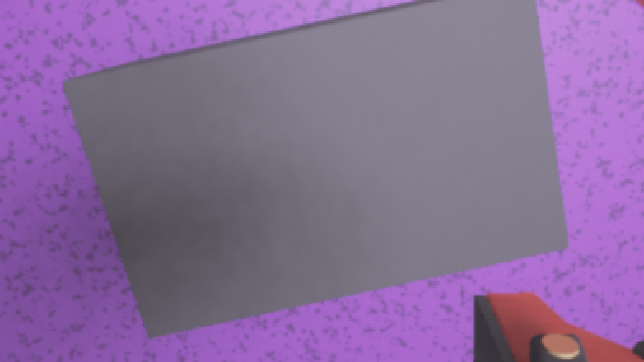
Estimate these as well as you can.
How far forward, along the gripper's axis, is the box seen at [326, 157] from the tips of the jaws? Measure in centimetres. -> 19.0 centimetres
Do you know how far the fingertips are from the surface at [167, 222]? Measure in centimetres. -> 20.9 centimetres
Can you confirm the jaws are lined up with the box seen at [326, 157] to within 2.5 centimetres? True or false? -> true
